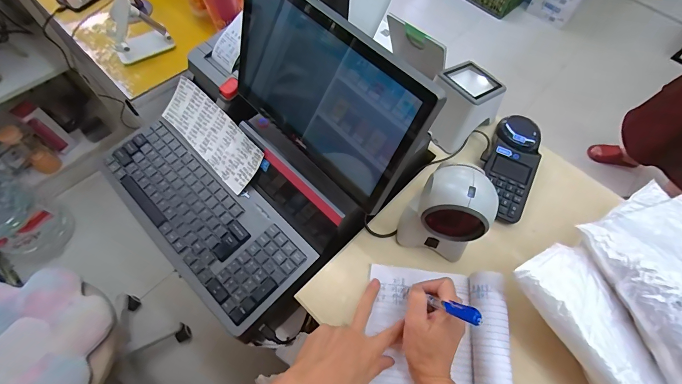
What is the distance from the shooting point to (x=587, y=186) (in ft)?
1.832

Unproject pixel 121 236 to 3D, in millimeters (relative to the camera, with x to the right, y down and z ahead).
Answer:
(-870, 177, 1317)

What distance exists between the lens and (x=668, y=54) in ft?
6.552

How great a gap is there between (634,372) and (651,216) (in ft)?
0.632

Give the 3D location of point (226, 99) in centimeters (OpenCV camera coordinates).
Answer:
(-18.6, -15.0, 53.9)

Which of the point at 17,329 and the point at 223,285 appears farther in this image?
the point at 17,329

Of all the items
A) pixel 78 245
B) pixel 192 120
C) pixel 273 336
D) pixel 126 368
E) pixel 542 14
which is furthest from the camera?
pixel 542 14

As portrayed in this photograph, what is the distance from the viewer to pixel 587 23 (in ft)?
6.857

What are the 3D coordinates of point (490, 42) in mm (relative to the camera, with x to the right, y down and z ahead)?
(837, -840, 1864)

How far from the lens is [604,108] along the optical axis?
63.72 inches

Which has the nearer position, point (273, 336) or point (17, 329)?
point (273, 336)

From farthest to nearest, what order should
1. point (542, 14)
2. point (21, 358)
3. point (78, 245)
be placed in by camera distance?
point (542, 14) > point (78, 245) > point (21, 358)

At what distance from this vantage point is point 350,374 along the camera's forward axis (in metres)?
0.353

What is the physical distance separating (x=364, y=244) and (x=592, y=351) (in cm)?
29.2

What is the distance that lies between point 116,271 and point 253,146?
3.610ft

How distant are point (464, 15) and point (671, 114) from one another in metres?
1.219

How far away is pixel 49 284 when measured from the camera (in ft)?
2.650

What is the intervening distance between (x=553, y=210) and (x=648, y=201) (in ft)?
0.377

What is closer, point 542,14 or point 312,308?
point 312,308

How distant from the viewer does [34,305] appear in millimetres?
791

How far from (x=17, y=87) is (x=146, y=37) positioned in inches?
30.54

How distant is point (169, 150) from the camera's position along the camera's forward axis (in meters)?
0.566

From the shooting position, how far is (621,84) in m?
1.636
